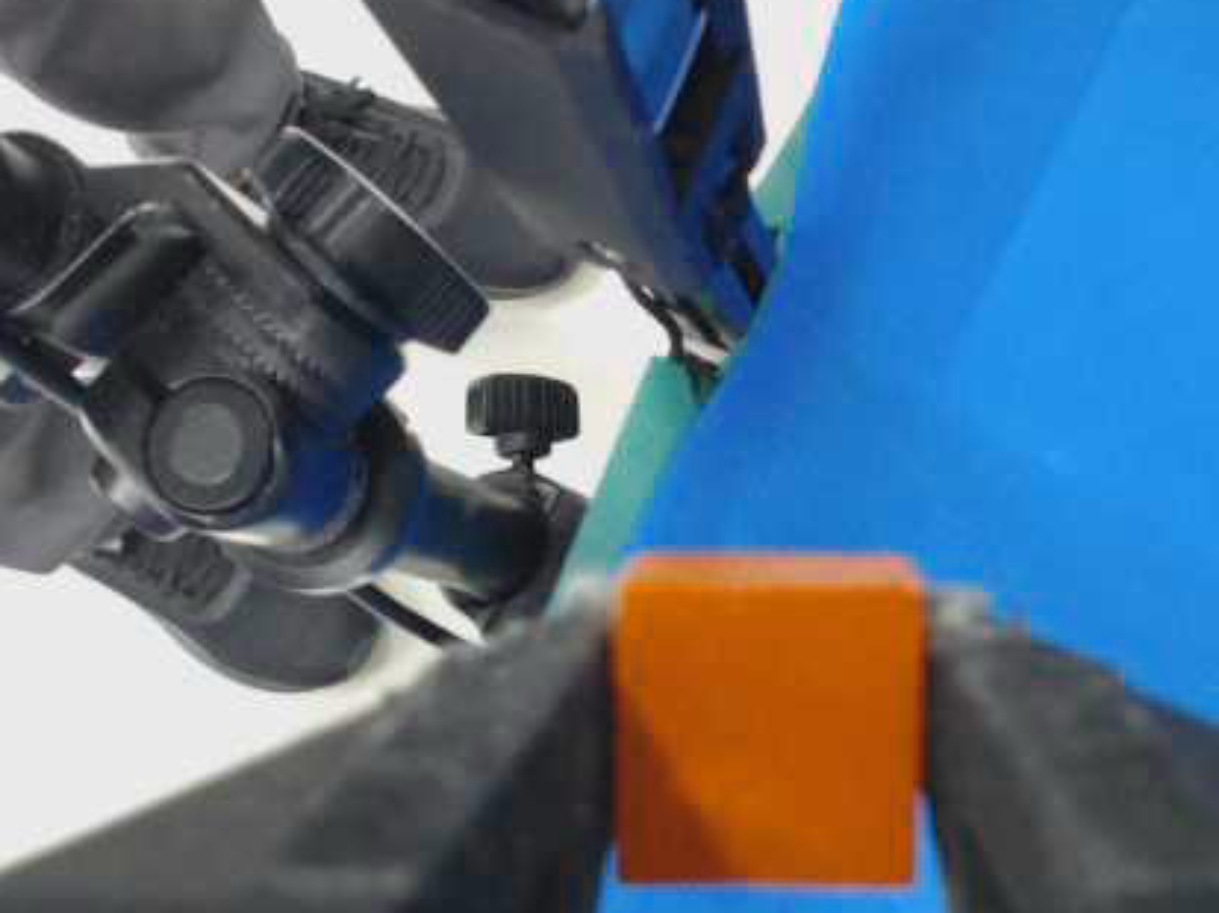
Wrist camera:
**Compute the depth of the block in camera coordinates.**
approximately 14.1 cm

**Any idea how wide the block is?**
approximately 2.3 cm

